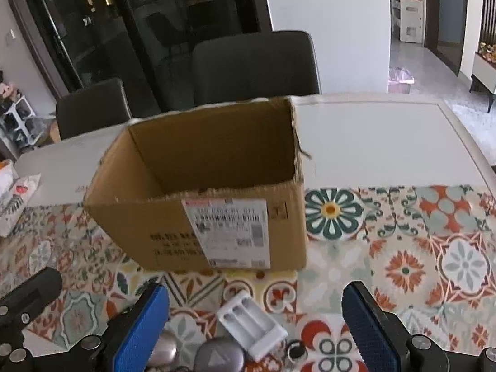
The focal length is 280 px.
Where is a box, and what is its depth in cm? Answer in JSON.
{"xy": [224, 182], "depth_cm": 42.4}
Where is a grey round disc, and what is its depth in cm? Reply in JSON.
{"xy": [219, 361], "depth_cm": 25.8}
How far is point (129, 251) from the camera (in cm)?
33.4
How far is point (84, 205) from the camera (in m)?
0.26
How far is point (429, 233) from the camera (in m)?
0.33
